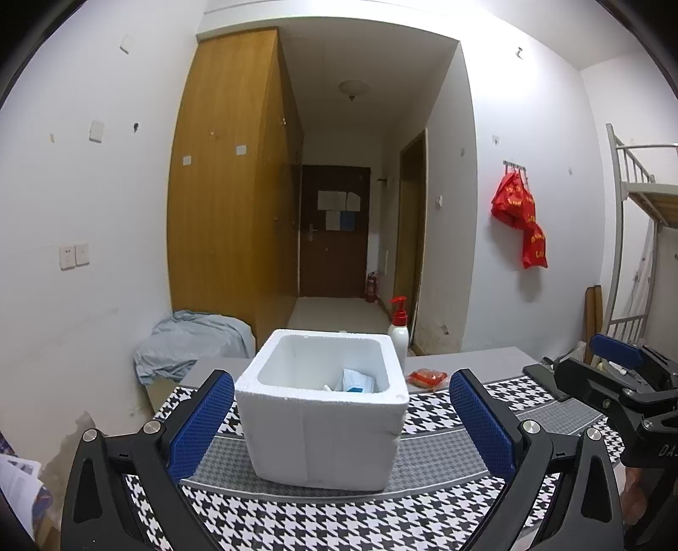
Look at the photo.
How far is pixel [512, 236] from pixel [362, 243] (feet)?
9.0 feet
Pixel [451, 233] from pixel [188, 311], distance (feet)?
6.0 feet
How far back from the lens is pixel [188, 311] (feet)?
4.7 feet
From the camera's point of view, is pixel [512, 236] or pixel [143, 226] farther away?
Pixel [512, 236]
